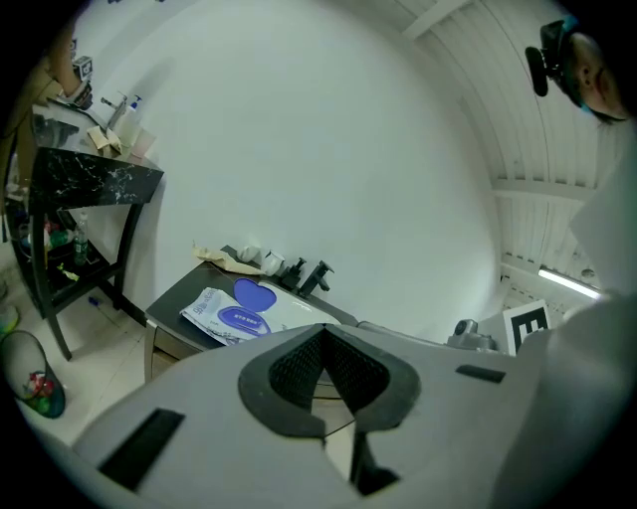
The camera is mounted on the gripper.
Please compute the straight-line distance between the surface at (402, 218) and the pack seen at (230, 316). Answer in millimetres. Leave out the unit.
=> 870
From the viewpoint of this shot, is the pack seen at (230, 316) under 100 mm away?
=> No
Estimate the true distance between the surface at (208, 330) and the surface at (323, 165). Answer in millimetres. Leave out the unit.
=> 671
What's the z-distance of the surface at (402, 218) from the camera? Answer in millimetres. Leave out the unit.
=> 764
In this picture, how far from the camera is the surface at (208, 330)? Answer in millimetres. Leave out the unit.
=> 199
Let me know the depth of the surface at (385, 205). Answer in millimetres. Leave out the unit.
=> 717
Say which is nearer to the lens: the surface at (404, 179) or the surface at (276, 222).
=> surface at (276, 222)
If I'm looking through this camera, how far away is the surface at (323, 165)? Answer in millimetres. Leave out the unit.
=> 593
